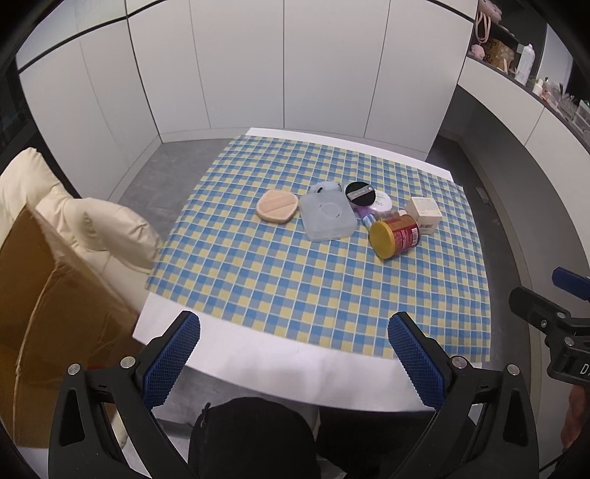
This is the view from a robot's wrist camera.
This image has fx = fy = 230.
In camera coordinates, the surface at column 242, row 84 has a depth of 38 in.
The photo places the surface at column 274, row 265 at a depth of 13 in.
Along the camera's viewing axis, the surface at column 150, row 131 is 45 in out.
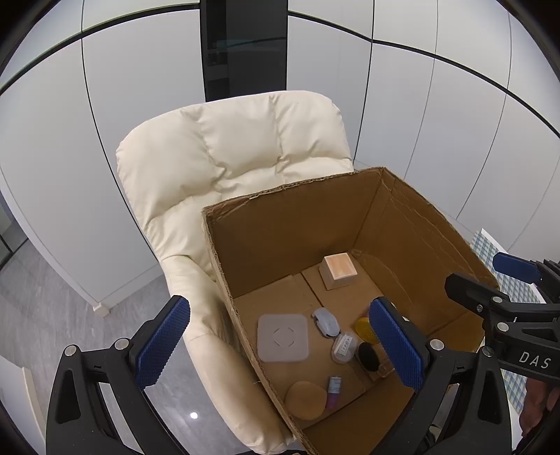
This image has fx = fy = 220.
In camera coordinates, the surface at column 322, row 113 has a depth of 17 in.
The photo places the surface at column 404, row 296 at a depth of 14 in.
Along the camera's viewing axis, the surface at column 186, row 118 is 13 in out.
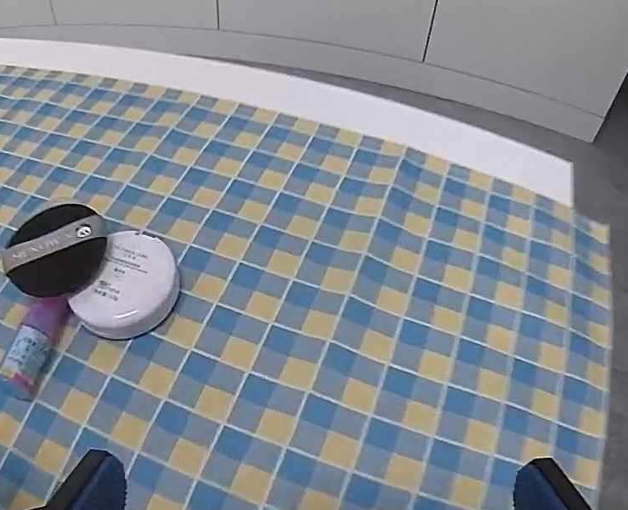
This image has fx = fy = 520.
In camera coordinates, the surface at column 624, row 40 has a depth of 34 in.
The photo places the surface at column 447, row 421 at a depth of 9 in.
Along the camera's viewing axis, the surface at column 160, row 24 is 44 in out.
